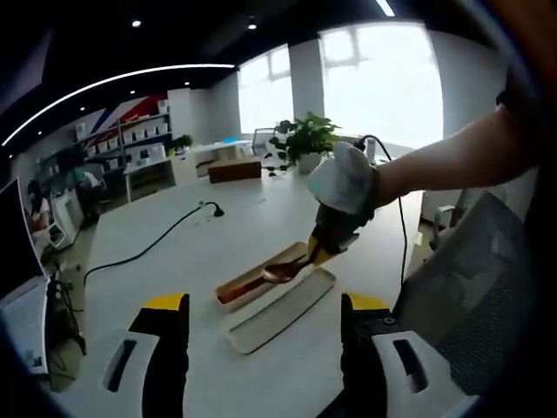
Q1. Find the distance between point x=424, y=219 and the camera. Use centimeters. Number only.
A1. 181.7

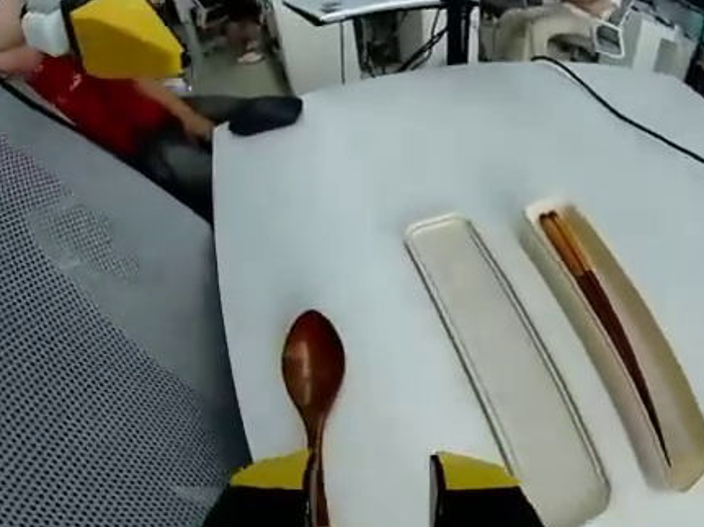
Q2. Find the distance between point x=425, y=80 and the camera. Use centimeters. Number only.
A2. 44.9

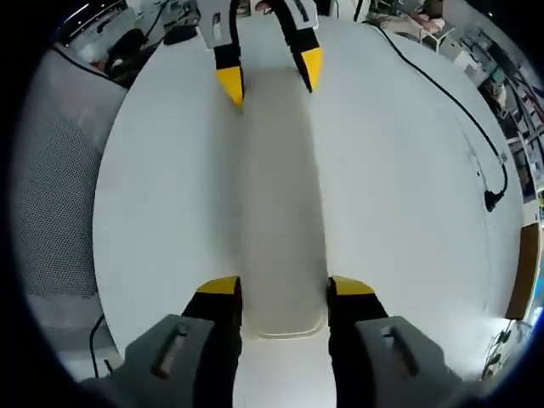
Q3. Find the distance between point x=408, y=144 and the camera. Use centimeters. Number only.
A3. 16.4

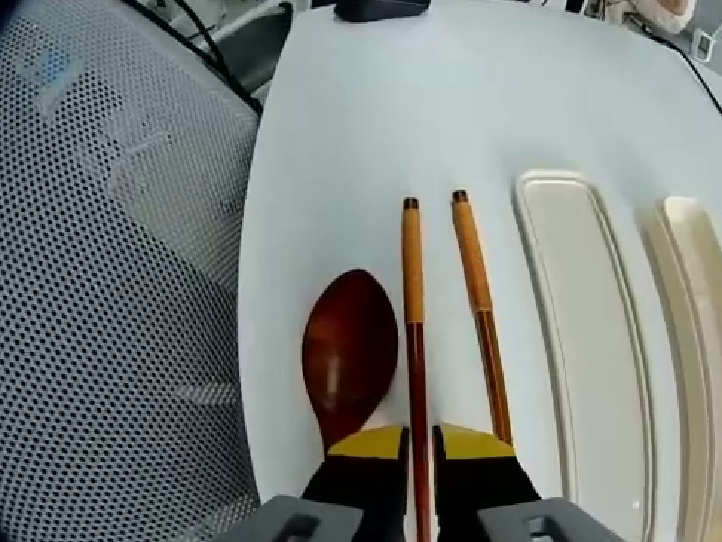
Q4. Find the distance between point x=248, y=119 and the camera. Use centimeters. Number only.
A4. 20.2

